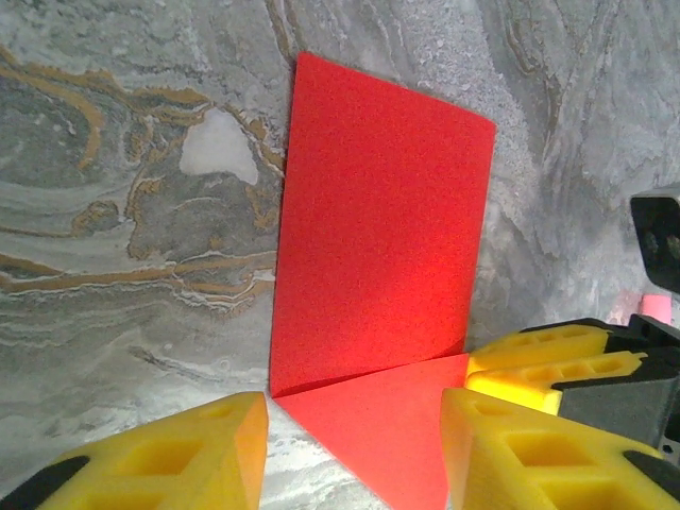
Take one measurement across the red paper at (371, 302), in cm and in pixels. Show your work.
True size ≈ 12.5 cm
Opposite edges: (356, 429), (397, 86)
Size in the image = √((397 − 356)² + (429 − 86)²) = 345 px
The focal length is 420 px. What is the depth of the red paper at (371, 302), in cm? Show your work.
Distance from the camera = focal length × true size ÷ size in the image = 420 × 12.5 ÷ 345 = 15.2 cm
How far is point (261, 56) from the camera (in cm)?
11.2
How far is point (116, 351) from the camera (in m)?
0.10
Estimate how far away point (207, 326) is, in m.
0.11
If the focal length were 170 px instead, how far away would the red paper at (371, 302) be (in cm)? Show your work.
Distance from the camera = focal length × true size ÷ size in the image = 170 × 12.5 ÷ 345 = 6.2 cm
